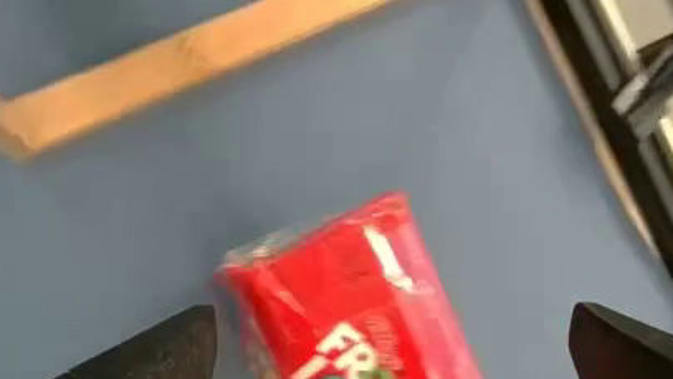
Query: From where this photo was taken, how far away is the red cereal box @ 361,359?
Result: 12.7 cm
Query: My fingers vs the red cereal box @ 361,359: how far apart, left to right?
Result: left by 0.9 cm
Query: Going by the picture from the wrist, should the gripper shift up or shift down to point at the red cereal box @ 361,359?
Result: down
